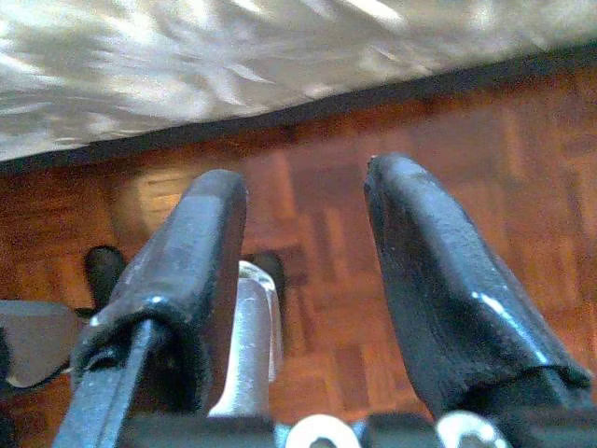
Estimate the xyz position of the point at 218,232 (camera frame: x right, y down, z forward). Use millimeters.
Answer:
(-14, 2, 66)

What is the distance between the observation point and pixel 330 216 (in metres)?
0.677

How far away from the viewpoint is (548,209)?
2.243 feet

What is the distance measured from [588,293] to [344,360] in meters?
0.476

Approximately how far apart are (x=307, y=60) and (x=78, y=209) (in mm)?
528

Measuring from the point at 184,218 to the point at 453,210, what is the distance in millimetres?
48

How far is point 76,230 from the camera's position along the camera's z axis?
68.0 cm

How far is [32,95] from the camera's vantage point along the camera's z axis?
1.054 feet

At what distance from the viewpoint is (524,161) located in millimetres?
678

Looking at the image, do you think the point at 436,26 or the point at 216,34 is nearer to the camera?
the point at 216,34

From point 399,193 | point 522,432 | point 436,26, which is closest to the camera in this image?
point 522,432

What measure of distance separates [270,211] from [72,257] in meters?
0.374

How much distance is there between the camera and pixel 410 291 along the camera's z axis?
0.071m

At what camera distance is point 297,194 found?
0.677m

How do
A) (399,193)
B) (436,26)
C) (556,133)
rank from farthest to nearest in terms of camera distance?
(556,133)
(436,26)
(399,193)

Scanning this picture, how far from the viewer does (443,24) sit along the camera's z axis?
37.7 cm

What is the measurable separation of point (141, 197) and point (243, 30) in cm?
45.0

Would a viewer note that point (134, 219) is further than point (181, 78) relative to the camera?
Yes

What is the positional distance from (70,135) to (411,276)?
17.66 inches

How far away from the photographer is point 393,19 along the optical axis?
1.124 feet

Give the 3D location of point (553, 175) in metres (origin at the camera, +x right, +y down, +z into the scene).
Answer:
(0.473, -0.084, 0.679)

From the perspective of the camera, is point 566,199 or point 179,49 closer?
point 179,49

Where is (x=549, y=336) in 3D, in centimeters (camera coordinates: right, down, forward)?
(4.0, 1.8, 5.9)
